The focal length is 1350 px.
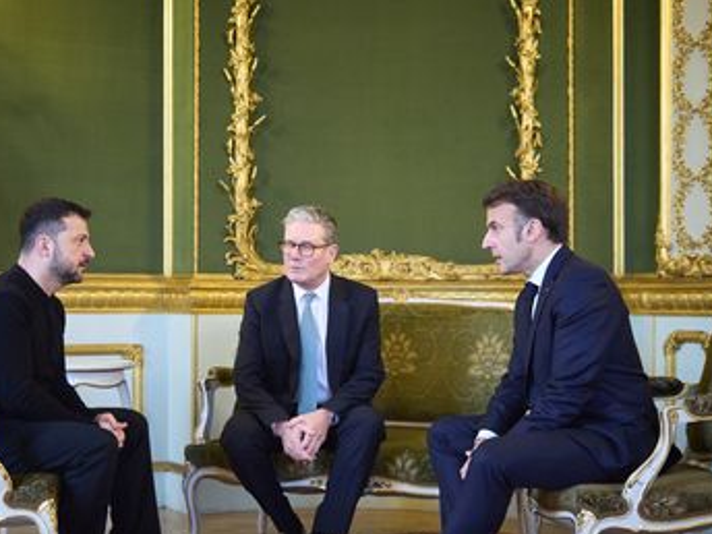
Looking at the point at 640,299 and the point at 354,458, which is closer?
the point at 354,458

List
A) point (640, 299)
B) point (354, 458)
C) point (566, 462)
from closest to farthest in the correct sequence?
point (566, 462) → point (354, 458) → point (640, 299)

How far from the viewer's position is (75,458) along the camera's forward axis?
372cm

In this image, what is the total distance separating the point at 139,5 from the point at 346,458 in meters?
2.62

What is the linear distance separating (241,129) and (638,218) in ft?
5.94

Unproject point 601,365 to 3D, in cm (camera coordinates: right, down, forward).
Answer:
(66, 27, 369)

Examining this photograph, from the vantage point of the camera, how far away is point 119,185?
19.7ft

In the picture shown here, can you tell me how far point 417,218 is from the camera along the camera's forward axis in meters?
6.12

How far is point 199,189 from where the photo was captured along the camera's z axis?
5.95 metres

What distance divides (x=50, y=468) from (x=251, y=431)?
898 mm

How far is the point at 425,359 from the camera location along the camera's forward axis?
525 cm

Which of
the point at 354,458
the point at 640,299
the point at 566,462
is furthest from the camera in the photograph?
the point at 640,299

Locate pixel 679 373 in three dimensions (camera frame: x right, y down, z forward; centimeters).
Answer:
(136, 45, 575)

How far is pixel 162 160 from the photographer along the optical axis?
6038 mm

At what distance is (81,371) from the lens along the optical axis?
517cm

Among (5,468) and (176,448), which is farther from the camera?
(176,448)

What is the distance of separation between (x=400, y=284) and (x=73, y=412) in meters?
2.37

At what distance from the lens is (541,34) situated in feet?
20.1

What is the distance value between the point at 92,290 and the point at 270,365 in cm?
144

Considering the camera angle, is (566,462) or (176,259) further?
(176,259)

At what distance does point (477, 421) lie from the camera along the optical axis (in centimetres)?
418

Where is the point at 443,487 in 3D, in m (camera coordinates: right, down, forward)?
(0.27, 0.67, 4.11)

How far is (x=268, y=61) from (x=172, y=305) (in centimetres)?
117
